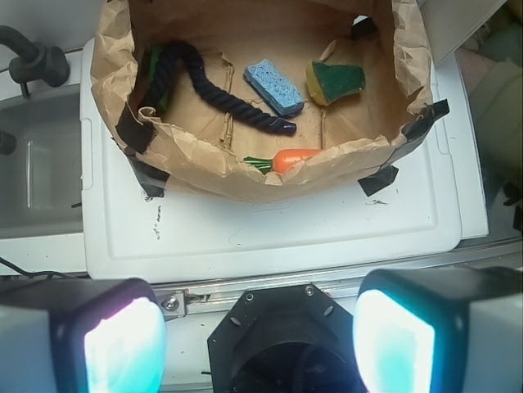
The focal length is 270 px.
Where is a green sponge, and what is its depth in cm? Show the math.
Position in the image: (330, 82)
Edge pixels: (307, 83), (364, 83)
Apparent size = 364 - 307 = 57 px
Physical size: about 5.8 cm
Depth = focal length * physical size / apparent size = 270 * 5.8 / 57 = 27.5 cm
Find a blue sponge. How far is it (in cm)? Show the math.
Position in the image: (273, 88)
Edge pixels: (252, 65), (297, 112)
Apparent size = sqrt((297 - 252)^2 + (112 - 65)^2) = 65 px
Physical size: about 7.0 cm
Depth = focal length * physical size / apparent size = 270 * 7.0 / 65 = 29.1 cm
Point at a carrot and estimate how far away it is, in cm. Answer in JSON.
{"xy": [288, 157], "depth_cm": 27.4}
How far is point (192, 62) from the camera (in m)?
0.290
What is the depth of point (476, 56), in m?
0.405
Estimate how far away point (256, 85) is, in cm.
29.0
